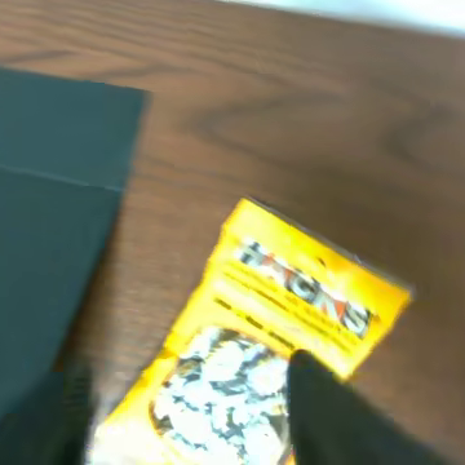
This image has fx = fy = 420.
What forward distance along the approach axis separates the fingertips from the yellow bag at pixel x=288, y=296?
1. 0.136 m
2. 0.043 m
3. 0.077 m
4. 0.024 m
1
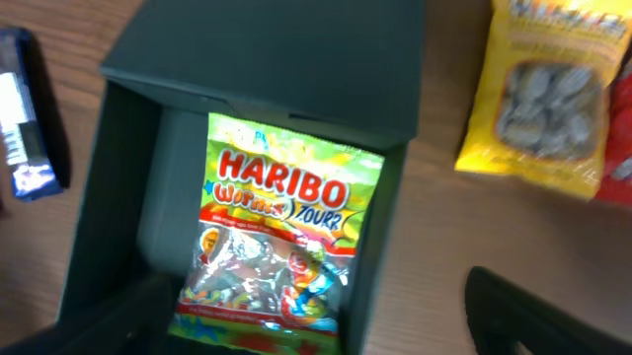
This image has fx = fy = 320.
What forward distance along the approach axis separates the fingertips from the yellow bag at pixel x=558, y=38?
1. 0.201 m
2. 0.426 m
1
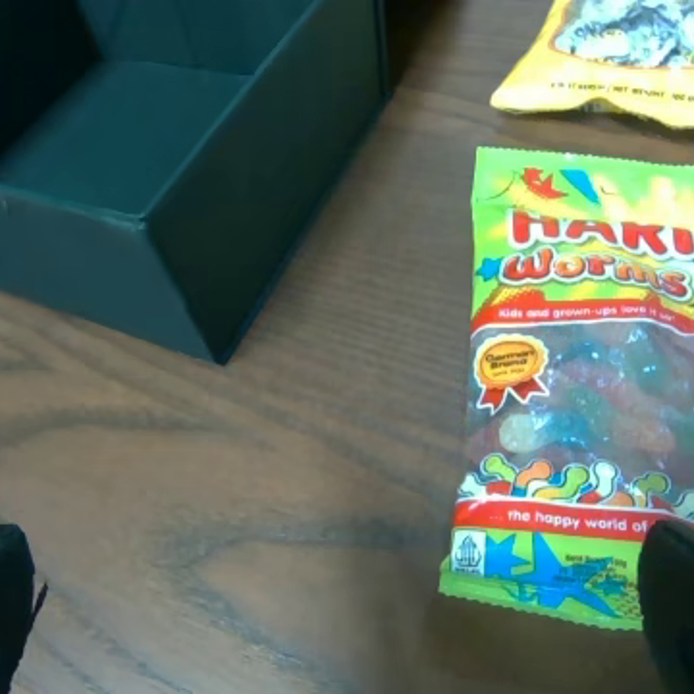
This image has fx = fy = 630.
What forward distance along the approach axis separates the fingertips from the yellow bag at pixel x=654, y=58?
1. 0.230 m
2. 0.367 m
1
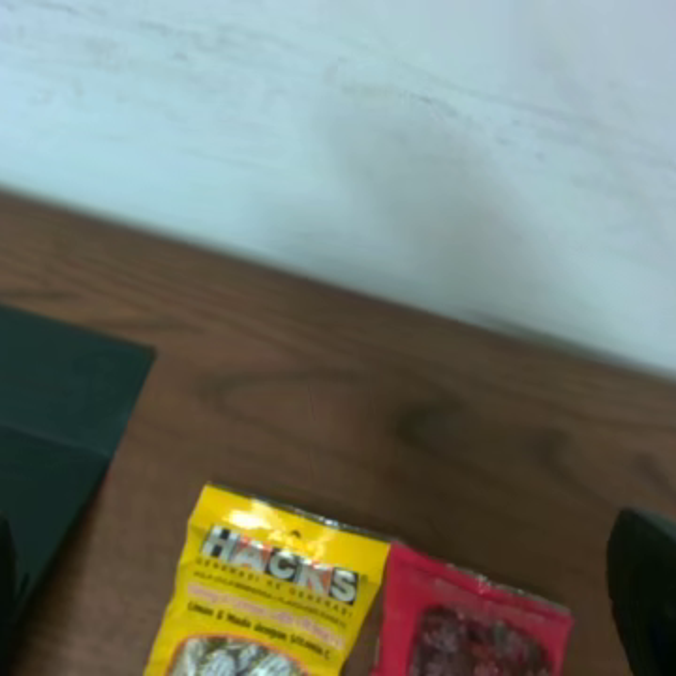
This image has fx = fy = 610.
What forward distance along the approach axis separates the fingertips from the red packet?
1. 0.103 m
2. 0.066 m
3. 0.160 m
3
